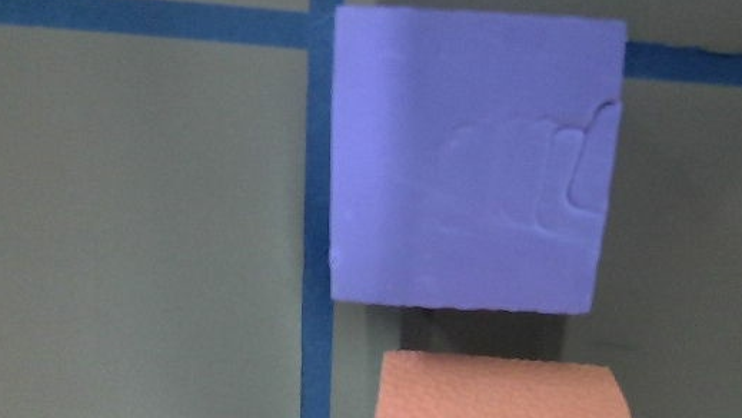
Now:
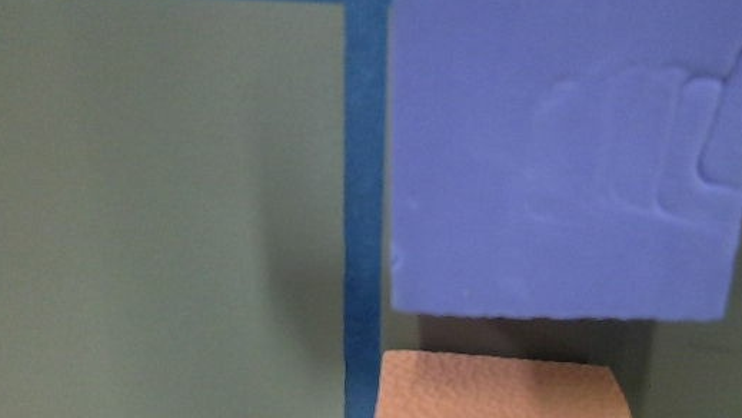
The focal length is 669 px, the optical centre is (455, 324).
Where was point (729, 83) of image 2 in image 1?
[589, 133]
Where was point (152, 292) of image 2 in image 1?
[137, 285]
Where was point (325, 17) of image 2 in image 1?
[291, 59]
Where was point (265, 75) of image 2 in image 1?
[240, 105]
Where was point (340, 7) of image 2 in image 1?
[304, 52]
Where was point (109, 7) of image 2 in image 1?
[110, 44]
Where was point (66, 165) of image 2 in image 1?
[68, 174]
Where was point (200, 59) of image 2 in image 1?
[186, 90]
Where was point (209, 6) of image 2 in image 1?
[194, 47]
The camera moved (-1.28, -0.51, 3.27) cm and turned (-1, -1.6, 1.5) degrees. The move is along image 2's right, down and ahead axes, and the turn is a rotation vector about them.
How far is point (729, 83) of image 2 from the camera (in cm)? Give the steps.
Match in image 1: (589, 133)
Lens distortion: small
Corrected for the turn = (589, 133) rotated by (1, 1.6, -1.5) degrees = (604, 115)
Parallax in x = 604 - 729 = -125 px
Pixels from centre = 604 - 455 = 149 px
Depth = (focal length * move right - pixels from centre * move ahead) / parallax = (669 * (-1.28) - 149 * 3.27) / (-125) = (-856.32 - 487.23) / (-125) = -1343.55 / (-125) = 10.7 cm
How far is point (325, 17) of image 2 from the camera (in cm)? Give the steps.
Match in image 1: (291, 59)
Lens distortion: small
Corrected for the turn = (291, 59) rotated by (1, 1.6, -1.5) degrees = (303, 51)
Parallax in y = 51 - 17 = 34 px
Pixels from centre = 51 - 324 = -273 px
Depth = (focal length * move down - pixels from centre * move ahead) / parallax = (669 * (-0.51) - (-273) * 3.27) / 34 = (-341.19 - (-892.71)) / 34 = 551.52 / 34 = 16.2 cm
